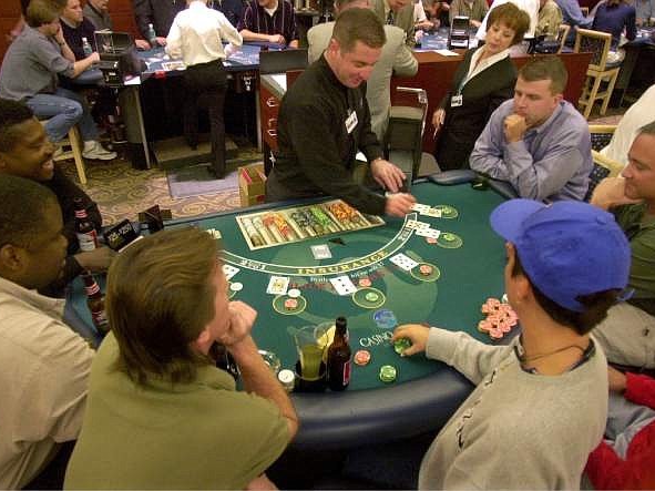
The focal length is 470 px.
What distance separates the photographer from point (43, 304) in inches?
61.2

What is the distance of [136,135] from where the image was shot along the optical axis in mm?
4851

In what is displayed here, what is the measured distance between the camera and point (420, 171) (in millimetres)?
3874

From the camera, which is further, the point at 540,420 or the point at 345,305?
the point at 345,305

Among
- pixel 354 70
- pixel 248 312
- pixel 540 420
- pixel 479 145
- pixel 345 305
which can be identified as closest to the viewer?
pixel 540 420

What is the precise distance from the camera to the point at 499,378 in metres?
1.20

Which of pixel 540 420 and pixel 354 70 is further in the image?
pixel 354 70

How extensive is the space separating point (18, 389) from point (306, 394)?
0.79m

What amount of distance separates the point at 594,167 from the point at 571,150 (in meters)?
0.59

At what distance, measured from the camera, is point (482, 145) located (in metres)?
2.80

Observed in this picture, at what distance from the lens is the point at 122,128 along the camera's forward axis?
16.5ft

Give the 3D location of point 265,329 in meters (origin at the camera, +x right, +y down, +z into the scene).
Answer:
(-0.22, 0.30, 1.70)

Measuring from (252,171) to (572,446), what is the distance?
3086mm

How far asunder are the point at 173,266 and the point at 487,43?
3066 millimetres

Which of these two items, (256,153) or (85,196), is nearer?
(85,196)

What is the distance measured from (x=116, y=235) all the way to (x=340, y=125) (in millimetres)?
1169

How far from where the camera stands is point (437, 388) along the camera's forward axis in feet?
5.05

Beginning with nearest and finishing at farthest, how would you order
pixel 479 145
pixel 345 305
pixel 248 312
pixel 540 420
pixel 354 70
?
pixel 540 420 < pixel 248 312 < pixel 345 305 < pixel 354 70 < pixel 479 145

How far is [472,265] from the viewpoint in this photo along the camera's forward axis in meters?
2.06

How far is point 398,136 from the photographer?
3082 mm

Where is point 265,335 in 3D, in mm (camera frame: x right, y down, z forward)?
(-220, 319, 1680)

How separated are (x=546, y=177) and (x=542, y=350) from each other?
1645 mm

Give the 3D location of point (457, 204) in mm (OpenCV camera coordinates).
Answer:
(688, -218, 2505)
